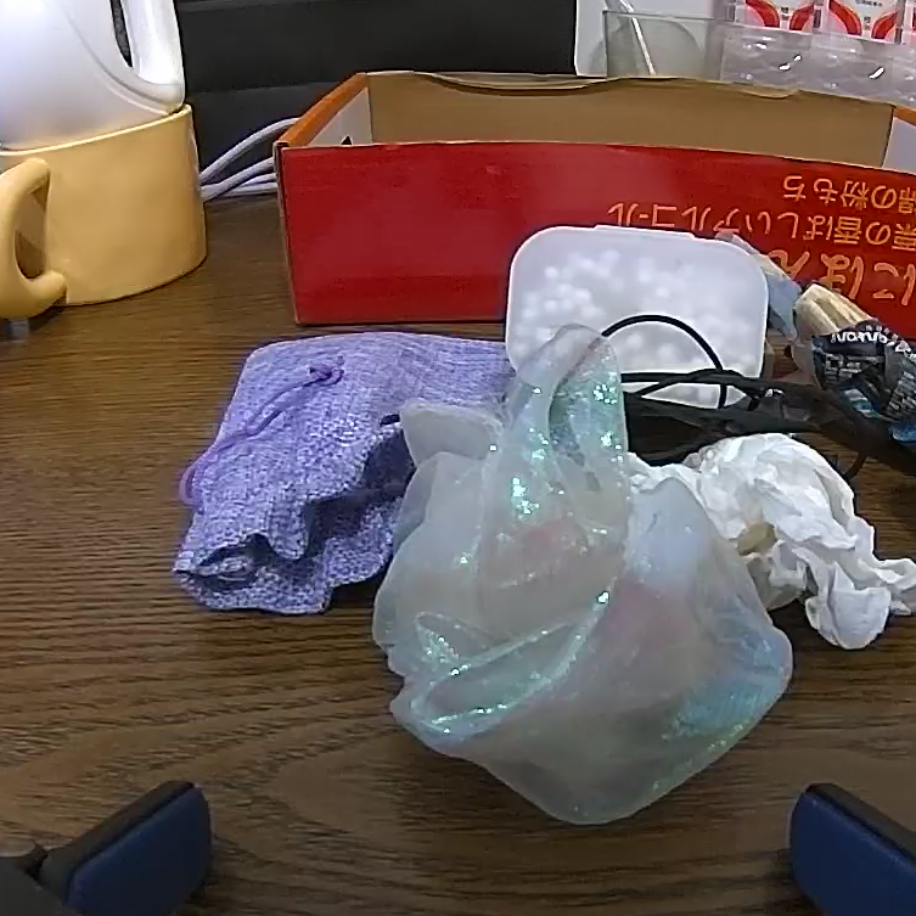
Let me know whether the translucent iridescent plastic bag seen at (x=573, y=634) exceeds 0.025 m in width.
Yep.
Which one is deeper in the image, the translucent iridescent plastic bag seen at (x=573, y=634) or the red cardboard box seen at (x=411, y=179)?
The red cardboard box.
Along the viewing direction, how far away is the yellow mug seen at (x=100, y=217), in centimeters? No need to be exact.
~34 cm.
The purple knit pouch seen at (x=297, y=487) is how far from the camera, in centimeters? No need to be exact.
~21 cm.
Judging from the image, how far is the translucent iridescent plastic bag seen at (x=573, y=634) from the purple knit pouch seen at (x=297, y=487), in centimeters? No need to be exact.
~9 cm.
